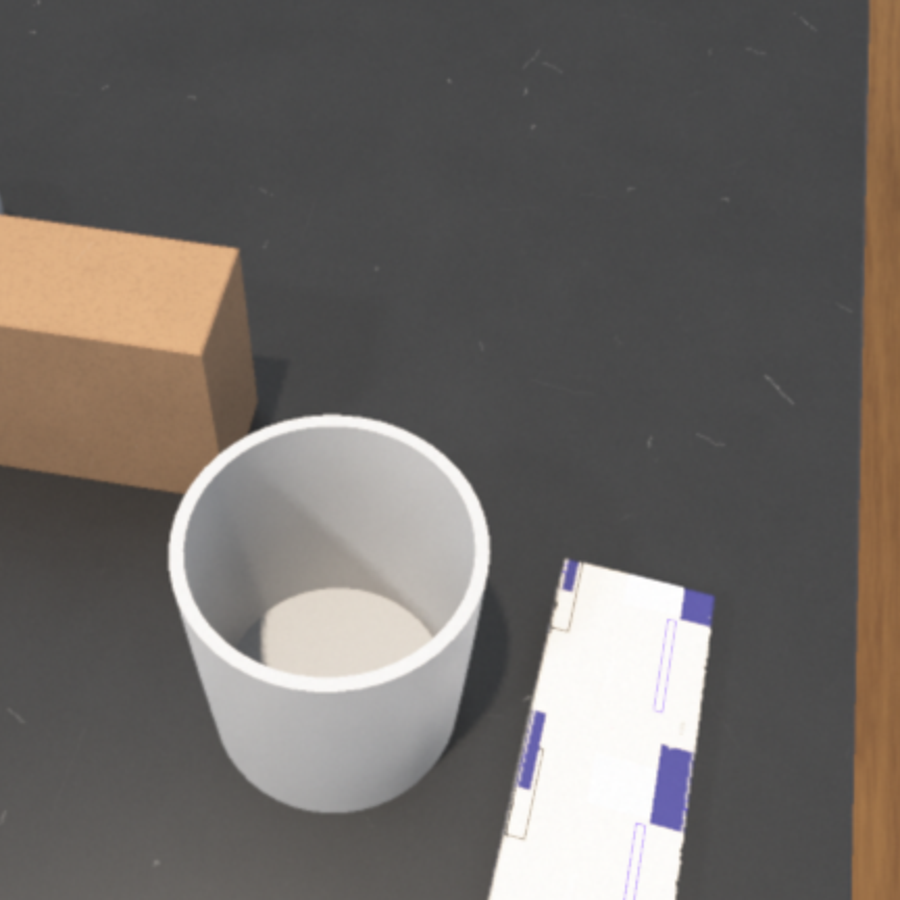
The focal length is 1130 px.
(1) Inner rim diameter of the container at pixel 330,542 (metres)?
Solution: 0.08
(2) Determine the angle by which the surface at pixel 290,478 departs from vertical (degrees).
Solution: 0
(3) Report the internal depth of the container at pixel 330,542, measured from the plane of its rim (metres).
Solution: 0.10
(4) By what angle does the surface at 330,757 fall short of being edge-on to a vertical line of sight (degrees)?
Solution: 1
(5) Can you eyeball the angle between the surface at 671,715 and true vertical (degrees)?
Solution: 90
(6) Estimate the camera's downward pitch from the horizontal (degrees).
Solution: 54
